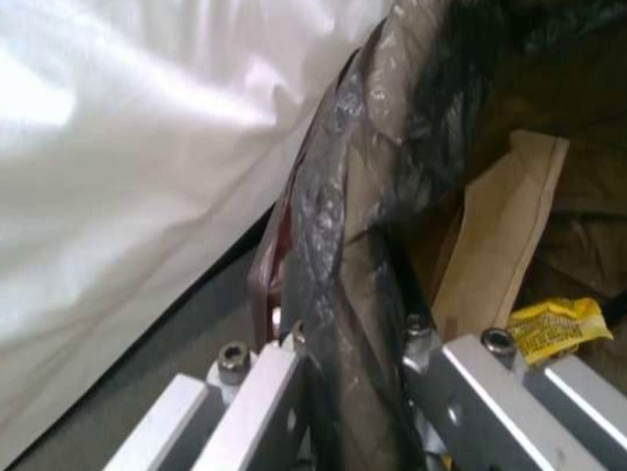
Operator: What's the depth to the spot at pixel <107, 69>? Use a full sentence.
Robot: As far as I can tell, the spot at pixel <107, 69> is 246 mm from the camera.
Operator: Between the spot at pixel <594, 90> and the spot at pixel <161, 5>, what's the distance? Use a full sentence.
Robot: The actual distance between the spot at pixel <594, 90> and the spot at pixel <161, 5> is close to 250 mm.
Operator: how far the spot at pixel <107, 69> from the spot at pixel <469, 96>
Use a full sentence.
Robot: The estimated distance from the spot at pixel <469, 96> to the spot at pixel <107, 69> is 228 mm.
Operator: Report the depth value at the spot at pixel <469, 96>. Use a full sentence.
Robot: The spot at pixel <469, 96> has a depth from the camera of 122 mm.
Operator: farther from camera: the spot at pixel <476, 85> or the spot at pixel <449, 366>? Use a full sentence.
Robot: Between the spot at pixel <476, 85> and the spot at pixel <449, 366>, the one lying at greater depth is the spot at pixel <476, 85>.
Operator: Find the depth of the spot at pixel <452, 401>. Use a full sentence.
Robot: The distance between the lens and the spot at pixel <452, 401> is 88 mm.
